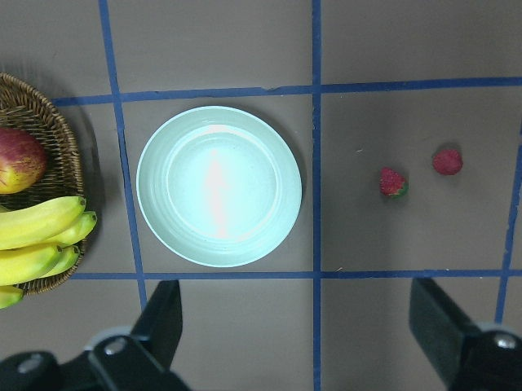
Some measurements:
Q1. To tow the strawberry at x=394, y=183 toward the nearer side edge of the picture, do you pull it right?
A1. Yes

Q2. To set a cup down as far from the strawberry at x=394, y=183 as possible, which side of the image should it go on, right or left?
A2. Left

